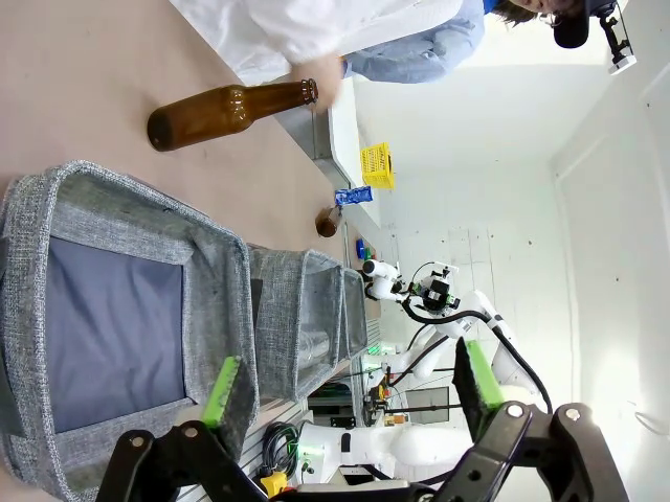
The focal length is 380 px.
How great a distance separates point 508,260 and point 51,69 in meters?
3.708

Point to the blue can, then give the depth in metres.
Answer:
(353, 196), 1.224 metres

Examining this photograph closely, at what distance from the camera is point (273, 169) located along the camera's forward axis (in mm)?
749

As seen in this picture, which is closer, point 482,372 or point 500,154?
point 482,372

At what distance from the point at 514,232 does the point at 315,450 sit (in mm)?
3111

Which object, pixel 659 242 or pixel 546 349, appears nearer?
pixel 659 242

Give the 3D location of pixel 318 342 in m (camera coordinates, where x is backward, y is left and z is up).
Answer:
(-0.737, 0.032, -0.169)

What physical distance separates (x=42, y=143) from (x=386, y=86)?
229.8 cm

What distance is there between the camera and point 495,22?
151.4 cm

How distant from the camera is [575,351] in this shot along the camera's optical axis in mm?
3125

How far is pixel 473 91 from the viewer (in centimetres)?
218.7

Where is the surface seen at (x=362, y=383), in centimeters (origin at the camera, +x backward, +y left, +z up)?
(-205.5, -15.5, -71.2)

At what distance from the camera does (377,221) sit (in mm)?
2984

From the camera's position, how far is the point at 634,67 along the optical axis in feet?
4.862

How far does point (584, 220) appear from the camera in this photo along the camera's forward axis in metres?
2.733

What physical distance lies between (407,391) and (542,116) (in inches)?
91.10

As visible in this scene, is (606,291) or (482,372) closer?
(482,372)

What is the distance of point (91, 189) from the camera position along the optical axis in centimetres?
26.1
